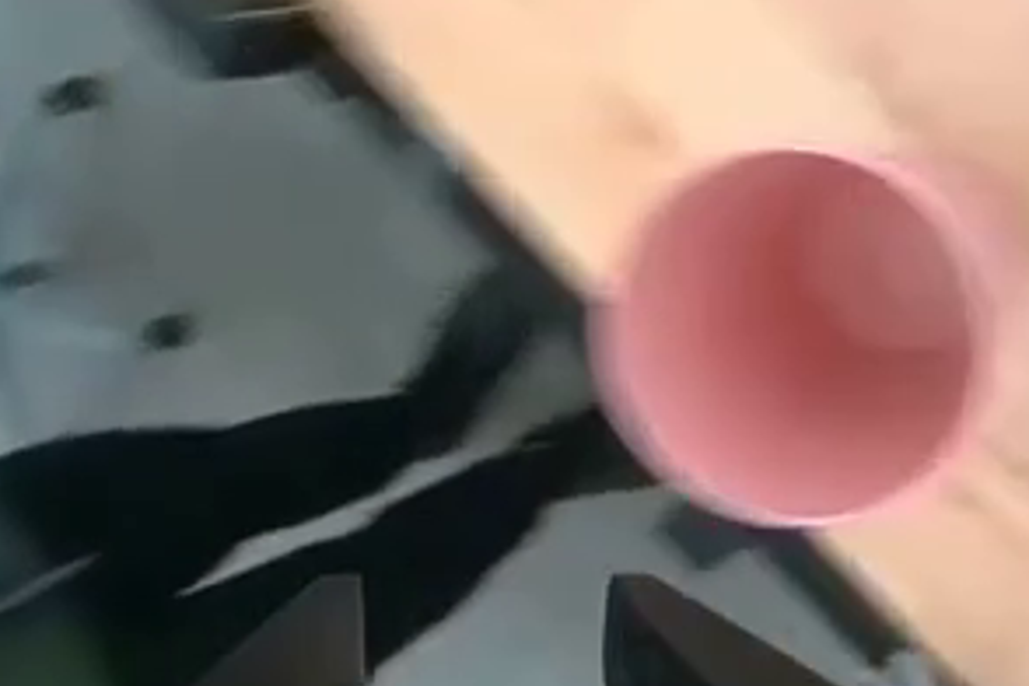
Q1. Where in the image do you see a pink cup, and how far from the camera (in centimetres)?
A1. x=792, y=341, 30.2 centimeters

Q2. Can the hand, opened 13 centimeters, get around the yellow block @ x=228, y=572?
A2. Not visible.

